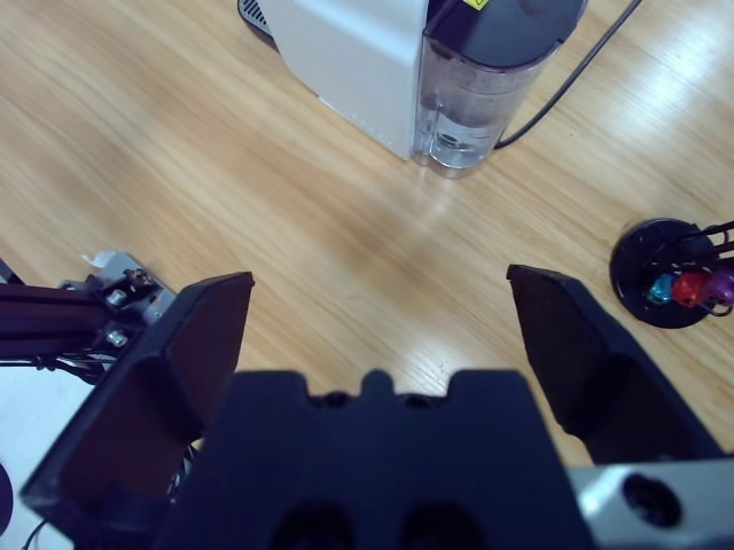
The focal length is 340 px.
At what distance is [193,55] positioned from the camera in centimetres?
39.7

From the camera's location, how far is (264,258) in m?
0.37

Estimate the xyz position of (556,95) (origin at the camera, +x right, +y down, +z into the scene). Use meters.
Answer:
(0.193, -0.210, 0.362)

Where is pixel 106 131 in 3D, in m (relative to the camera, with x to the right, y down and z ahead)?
(-0.319, -0.189, 0.396)

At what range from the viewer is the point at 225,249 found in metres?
0.38

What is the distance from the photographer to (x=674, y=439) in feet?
0.20

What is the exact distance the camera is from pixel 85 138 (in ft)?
1.30

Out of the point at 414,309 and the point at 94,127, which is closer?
the point at 414,309

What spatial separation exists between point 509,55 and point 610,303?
0.868ft

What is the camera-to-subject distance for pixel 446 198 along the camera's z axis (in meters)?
0.36

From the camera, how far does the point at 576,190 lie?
14.07 inches

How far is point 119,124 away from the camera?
395 millimetres

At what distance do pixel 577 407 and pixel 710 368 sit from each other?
38.5cm

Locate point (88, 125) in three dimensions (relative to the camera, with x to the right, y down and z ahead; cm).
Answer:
(-34.3, -19.8, 39.8)

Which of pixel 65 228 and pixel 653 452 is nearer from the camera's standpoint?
pixel 653 452

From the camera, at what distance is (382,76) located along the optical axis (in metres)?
0.26

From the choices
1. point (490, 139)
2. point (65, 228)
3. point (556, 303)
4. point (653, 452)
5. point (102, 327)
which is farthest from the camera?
point (65, 228)

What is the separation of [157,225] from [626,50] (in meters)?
0.56

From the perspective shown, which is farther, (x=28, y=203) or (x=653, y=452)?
(x=28, y=203)

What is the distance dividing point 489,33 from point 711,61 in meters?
0.36

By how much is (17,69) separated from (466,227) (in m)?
0.61

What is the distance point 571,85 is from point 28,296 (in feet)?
1.80

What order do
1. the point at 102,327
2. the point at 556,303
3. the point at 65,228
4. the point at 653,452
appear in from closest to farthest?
the point at 653,452
the point at 556,303
the point at 102,327
the point at 65,228
